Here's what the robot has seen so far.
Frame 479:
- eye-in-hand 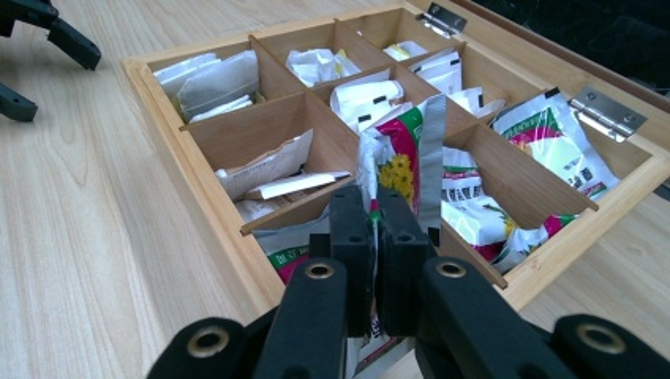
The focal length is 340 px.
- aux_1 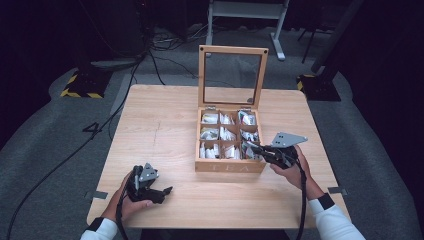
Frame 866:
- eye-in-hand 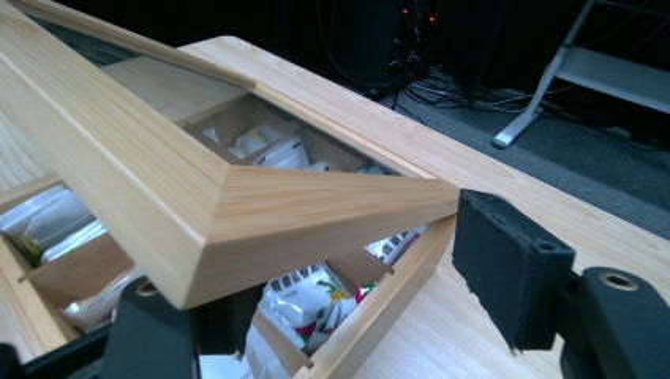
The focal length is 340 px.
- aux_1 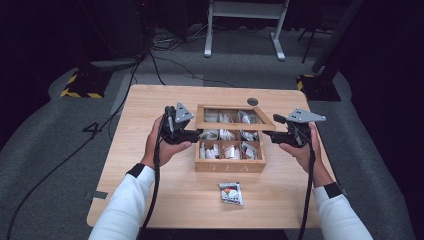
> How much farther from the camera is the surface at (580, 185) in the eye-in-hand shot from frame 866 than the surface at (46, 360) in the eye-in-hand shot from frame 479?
1290 millimeters.
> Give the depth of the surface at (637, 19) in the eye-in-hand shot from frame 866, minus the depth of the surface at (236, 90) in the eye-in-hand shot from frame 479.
1247 millimeters.
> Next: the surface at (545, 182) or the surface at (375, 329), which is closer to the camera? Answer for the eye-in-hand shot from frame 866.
The surface at (375, 329).
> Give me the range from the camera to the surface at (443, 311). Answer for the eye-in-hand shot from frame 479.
60 millimeters.
